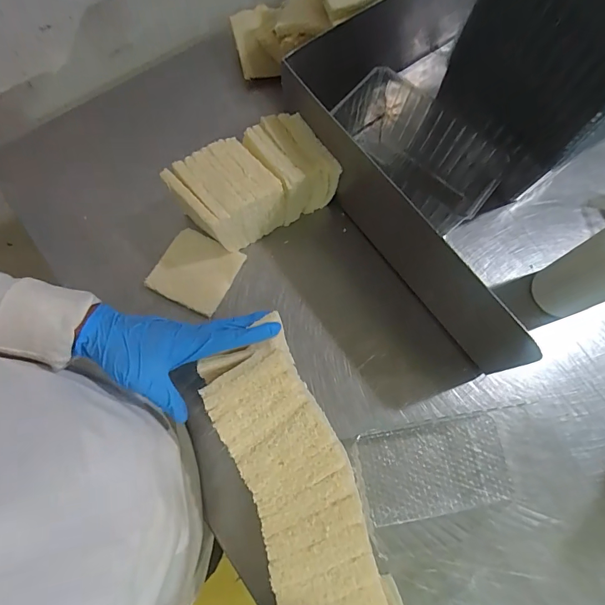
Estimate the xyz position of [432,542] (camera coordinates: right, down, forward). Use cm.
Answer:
(14.2, 26.3, 45.0)

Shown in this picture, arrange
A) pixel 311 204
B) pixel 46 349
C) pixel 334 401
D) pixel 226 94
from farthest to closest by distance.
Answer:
pixel 226 94, pixel 311 204, pixel 334 401, pixel 46 349

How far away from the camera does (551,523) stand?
0.460 metres

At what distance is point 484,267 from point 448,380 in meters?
0.163

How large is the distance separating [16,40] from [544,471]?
939mm

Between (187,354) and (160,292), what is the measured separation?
148mm

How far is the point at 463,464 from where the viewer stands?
0.480 metres

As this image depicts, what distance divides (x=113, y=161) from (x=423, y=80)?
487 millimetres

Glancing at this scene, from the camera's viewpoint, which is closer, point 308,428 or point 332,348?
point 308,428

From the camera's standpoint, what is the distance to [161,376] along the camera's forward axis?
0.393m

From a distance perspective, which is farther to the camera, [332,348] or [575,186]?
[575,186]

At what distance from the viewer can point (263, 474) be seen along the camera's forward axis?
386 millimetres

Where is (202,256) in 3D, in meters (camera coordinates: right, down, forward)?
(-0.129, -0.059, 0.532)

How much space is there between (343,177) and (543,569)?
530mm

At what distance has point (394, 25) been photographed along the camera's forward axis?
53.9 centimetres

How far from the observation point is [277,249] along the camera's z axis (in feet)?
1.808

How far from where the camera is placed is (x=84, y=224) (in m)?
0.595

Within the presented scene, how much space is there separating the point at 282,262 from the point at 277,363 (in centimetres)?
17.8

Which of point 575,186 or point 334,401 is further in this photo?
point 575,186

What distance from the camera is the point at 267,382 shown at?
405mm

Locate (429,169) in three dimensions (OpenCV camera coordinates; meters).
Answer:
(0.176, -0.185, 0.571)

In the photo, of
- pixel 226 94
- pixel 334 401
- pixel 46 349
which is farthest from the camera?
pixel 226 94

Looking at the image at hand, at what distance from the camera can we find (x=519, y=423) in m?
0.493
